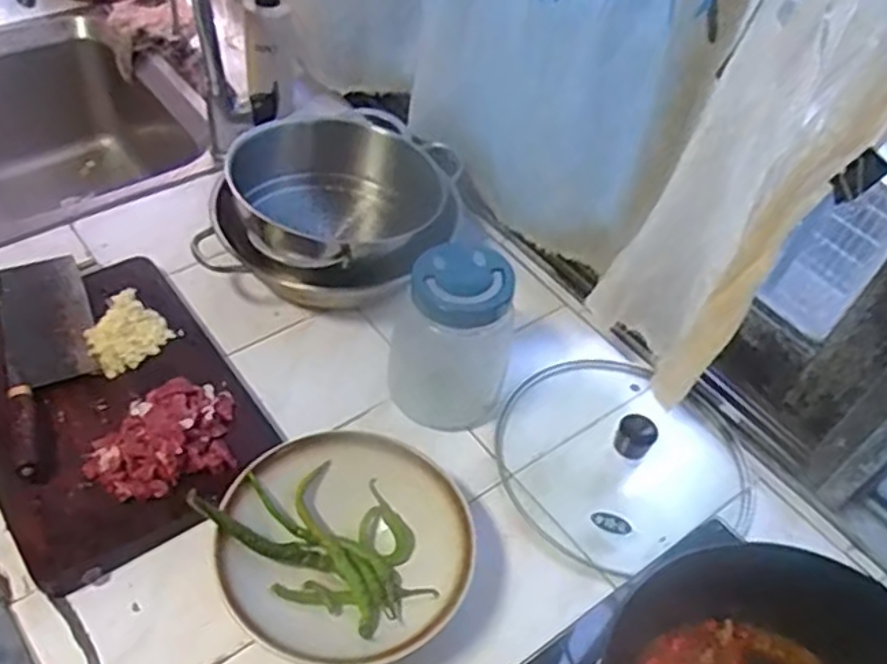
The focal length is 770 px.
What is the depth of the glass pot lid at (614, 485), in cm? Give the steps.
Endpoints: (496, 469), (751, 469)
True size: about 25.9 cm
Size in pixels = 751 - 496 = 255 px
Depth = focal length * true size / size in pixels = 770 * 25.9 / 255 = 78.2 cm
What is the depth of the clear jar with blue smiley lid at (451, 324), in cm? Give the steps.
Endpoints: (471, 241), (433, 429)
True size: about 19.2 cm
Size in pixels = sqrt((471 - 433)^2 + (429 - 241)^2) = 192 px
Depth = focal length * true size / size in pixels = 770 * 19.2 / 192 = 77.0 cm
